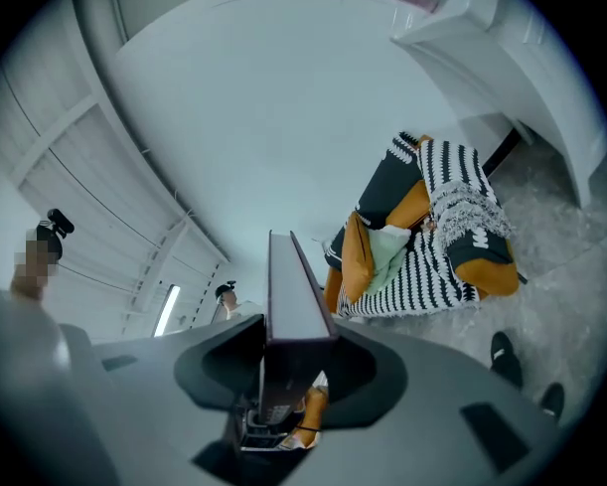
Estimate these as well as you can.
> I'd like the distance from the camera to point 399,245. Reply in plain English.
70.7cm from the camera.
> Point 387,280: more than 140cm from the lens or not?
Nope.
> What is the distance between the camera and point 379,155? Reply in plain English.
71.9cm.
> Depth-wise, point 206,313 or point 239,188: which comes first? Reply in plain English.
Closer: point 239,188
